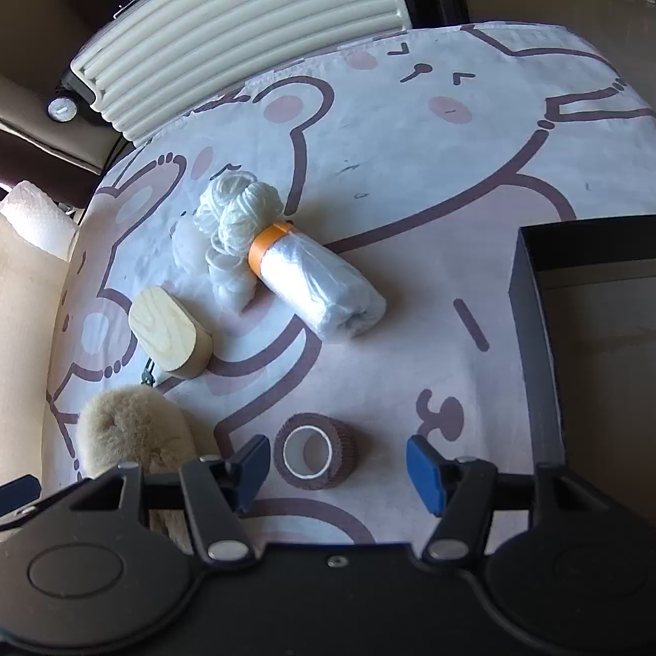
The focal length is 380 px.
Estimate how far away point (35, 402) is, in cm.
37.0
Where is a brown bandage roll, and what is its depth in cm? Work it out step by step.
Pixel: (316, 449)
Edge pixels: (313, 490), (317, 414)
Span in the image = √((317 - 313)² + (490 - 414)²) = 76 px
Physical span ≈ 4.2 cm
Distance from the camera = focal length × physical span / span in the image = 380 × 4.2 / 76 = 21.0 cm
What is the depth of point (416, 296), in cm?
22.9
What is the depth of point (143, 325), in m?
0.278
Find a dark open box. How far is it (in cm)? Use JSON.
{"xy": [637, 353], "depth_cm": 17.0}
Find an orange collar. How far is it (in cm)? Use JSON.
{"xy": [267, 244], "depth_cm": 22.9}
